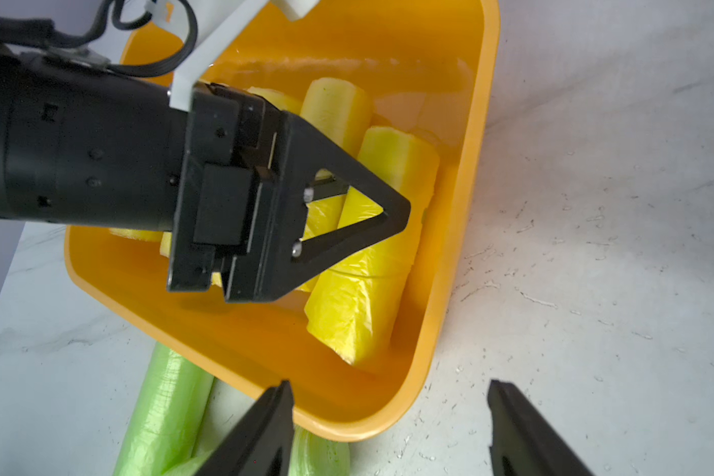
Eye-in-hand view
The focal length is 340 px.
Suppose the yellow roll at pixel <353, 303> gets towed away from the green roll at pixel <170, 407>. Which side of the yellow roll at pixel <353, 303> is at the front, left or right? right
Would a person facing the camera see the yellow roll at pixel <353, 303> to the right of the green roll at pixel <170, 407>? no
